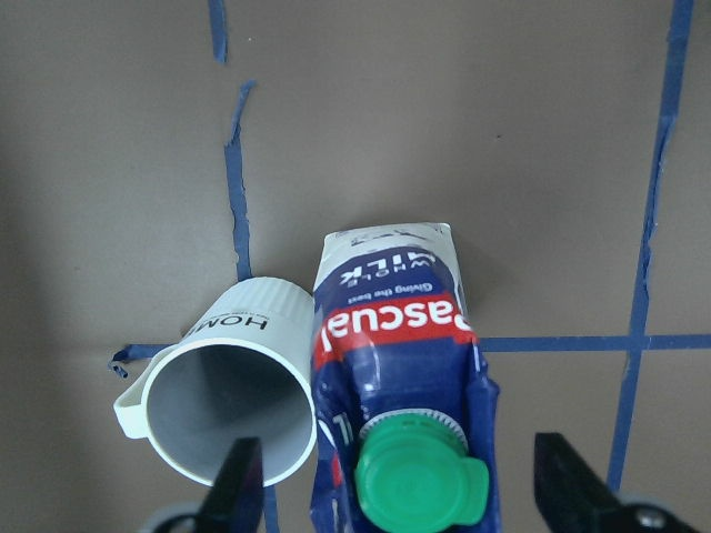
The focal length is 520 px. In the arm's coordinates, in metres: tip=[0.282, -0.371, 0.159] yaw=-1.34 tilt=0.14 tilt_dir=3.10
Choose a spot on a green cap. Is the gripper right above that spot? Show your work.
Green cap: at (418, 482)
Going straight down, the gripper lands at: (396, 453)
Error right in the picture ≈ 0.005 m
Error up in the picture ≈ 0.007 m, after correcting for the viewing angle (in raw pixels, the point is below the landing spot)
Picture right, in the arm's axes = (cos(yaw), sin(yaw)) = (cos(-1.34), sin(-1.34)) = (0.229, -0.973)
Picture up, in the arm's axes = (-sin(yaw), cos(yaw)) = (0.973, 0.229)
Move = error right × picture right + error up × picture up = 0.005 × (0.229, -0.973) + 0.007 × (0.973, 0.229) = (0.008, -0.003) m
New position = tip + move = (0.282, -0.371) + (0.008, -0.003) = (0.290, -0.374) m
Length of the move = √(0.008² + (-0.003)²) = 0.009 m
Lined up (within 0.02 m)? 0.009 < 0.02, so yes
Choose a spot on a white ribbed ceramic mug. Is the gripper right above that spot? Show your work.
White ribbed ceramic mug: at (230, 382)
Going straight down, the gripper lands at: (396, 453)
Error right in the picture ≈ -0.096 m
Error up in the picture ≈ -0.045 m, after correcting for the viewing angle (in raw pixels, the point is above the landing spot)
Picture right, in the arm's axes = (cos(yaw), sin(yaw)) = (cos(-1.34), sin(-1.34)) = (0.229, -0.973)
Picture up, in the arm's axes = (-sin(yaw), cos(yaw)) = (0.973, 0.229)
Move = error right × picture right + error up × picture up = -0.096 × (0.229, -0.973) + (-0.045) × (0.973, 0.229) = (-0.066, 0.083) m
New position = tip + move = (0.282, -0.371) + (-0.066, 0.083) = (0.216, -0.288) m
Length of the move = √((-0.066)² + 0.083²) = 0.106 m
Lined up (within 0.02 m)? 0.106 ≥ 0.02, so no
